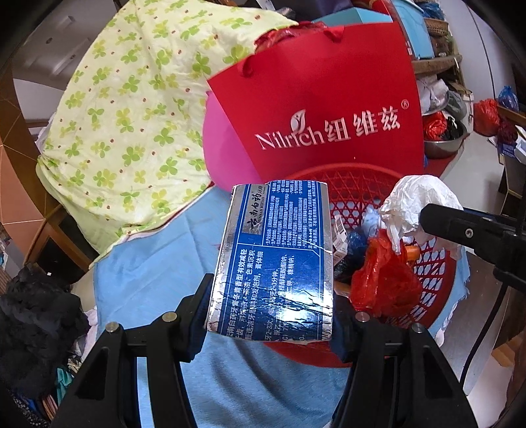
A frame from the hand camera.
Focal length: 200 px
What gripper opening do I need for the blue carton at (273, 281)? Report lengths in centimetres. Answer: 5.4 centimetres.
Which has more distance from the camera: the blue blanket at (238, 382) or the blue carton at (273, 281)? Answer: The blue blanket.
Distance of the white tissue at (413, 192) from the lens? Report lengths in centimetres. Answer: 9.9 centimetres.
